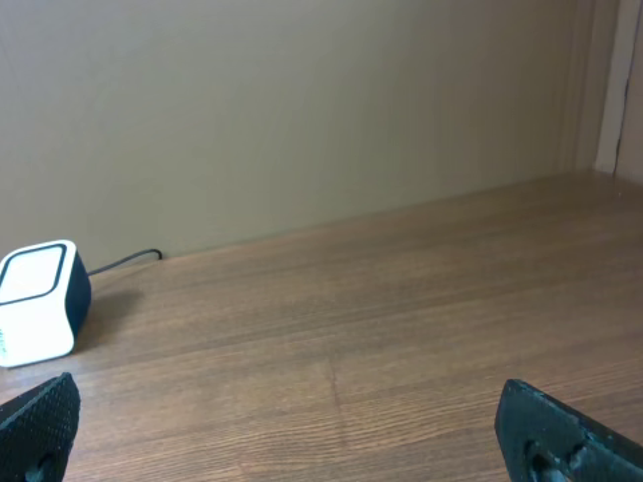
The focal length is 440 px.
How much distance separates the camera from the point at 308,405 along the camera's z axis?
336mm

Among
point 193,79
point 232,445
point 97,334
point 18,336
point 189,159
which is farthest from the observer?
point 189,159

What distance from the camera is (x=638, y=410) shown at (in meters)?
0.30

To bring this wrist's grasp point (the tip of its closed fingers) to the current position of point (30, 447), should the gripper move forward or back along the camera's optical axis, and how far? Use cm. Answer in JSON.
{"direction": "back", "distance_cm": 2.1}

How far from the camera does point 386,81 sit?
0.57m

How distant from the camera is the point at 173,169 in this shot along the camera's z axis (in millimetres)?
565

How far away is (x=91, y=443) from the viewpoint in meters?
0.33

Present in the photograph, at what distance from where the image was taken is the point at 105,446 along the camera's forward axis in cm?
32.2

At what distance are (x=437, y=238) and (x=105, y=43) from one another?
46.2 cm

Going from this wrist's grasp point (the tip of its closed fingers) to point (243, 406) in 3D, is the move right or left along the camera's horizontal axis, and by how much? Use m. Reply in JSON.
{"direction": "left", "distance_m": 0.055}

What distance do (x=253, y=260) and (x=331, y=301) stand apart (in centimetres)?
15.4

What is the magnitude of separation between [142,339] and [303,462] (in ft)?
0.78

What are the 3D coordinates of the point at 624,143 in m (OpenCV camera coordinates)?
(0.427, -0.137, 0.642)

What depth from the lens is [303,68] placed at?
1.787ft

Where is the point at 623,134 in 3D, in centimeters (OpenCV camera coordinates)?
(42.4, -15.0, 64.0)

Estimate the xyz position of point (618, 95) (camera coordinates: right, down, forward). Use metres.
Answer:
(0.412, -0.203, 0.633)

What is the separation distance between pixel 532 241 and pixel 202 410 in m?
0.40

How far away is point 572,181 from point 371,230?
0.30 metres

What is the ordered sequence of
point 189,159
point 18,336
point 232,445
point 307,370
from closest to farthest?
1. point 232,445
2. point 307,370
3. point 18,336
4. point 189,159

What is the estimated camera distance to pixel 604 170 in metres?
0.67

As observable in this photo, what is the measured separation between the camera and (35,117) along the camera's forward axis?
50.5cm

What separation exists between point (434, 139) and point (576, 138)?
21.8cm

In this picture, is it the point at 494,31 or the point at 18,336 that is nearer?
the point at 18,336

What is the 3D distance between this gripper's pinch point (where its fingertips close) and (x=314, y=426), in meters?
0.24

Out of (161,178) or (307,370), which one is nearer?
(307,370)

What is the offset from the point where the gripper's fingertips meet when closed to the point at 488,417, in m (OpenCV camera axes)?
(0.121, 0.086, 0.211)

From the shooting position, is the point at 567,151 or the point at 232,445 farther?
the point at 567,151
